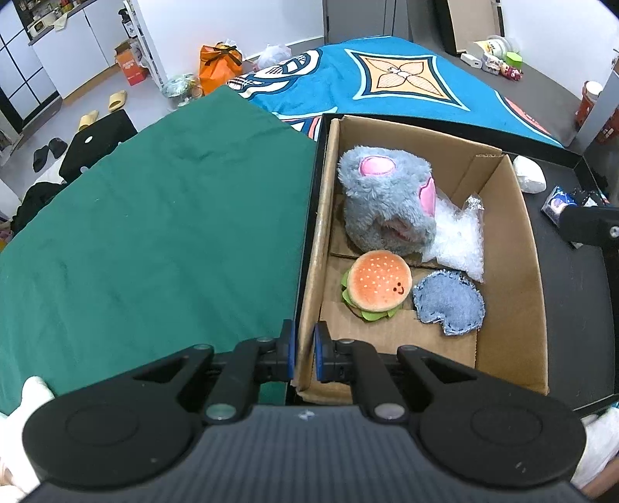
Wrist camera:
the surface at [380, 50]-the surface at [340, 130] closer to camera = surface at [340, 130]
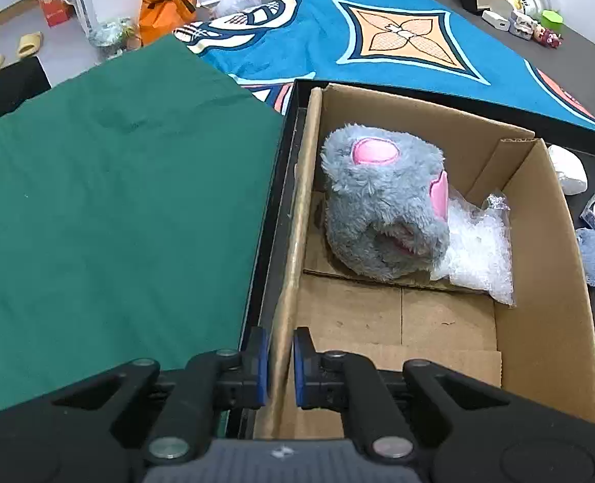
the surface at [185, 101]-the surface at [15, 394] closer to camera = surface at [15, 394]
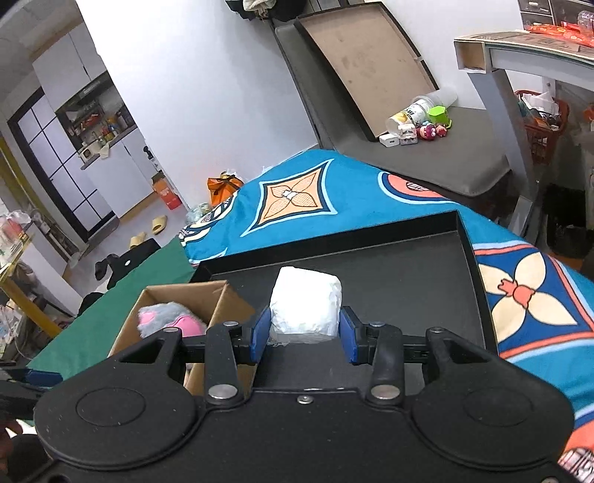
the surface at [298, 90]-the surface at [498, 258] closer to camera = surface at [498, 258]
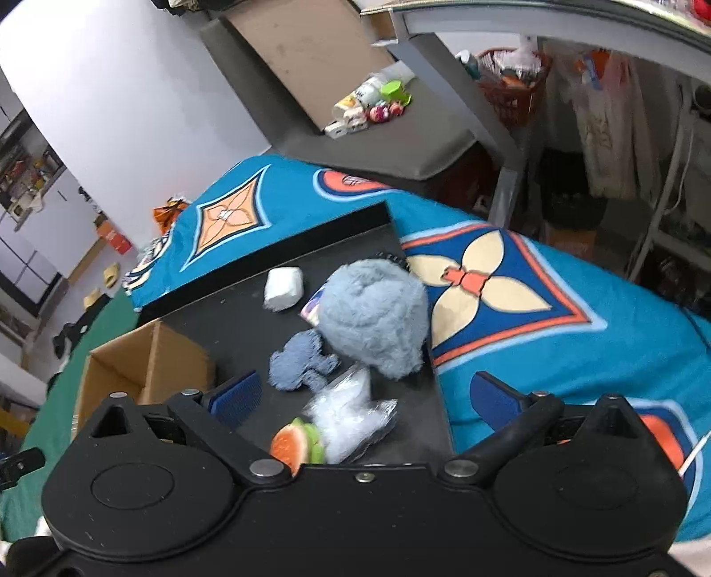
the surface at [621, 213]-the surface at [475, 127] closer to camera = surface at [475, 127]
